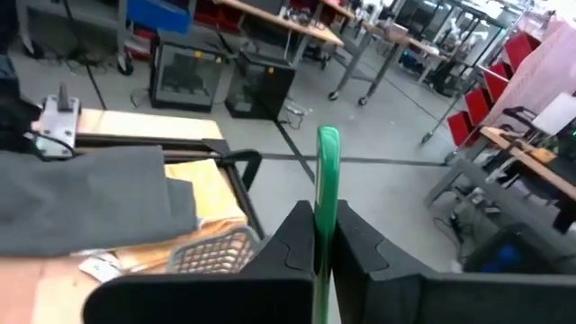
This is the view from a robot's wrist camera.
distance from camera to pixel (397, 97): 495 cm.
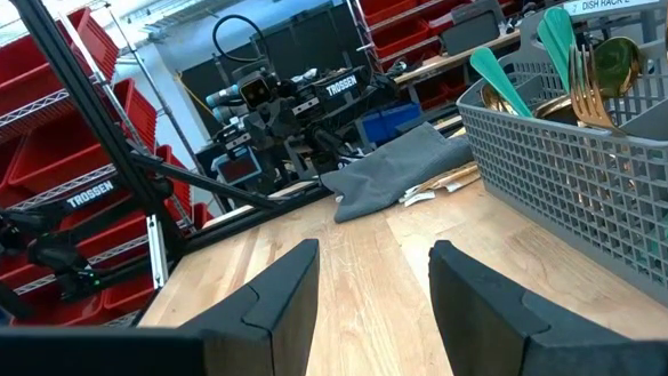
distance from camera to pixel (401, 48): 341 cm.
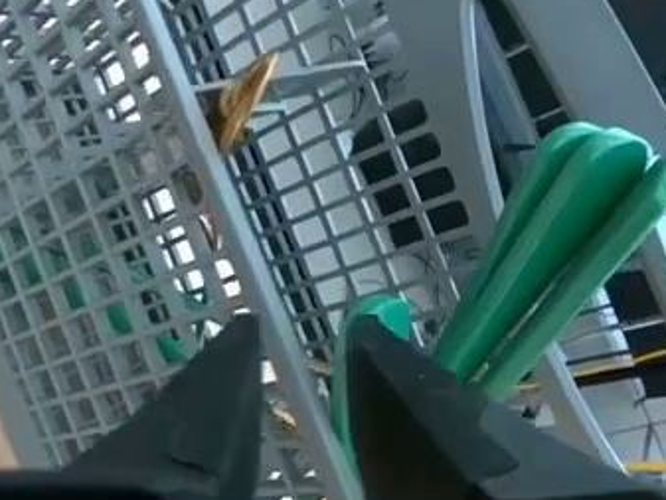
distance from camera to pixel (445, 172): 22 cm.
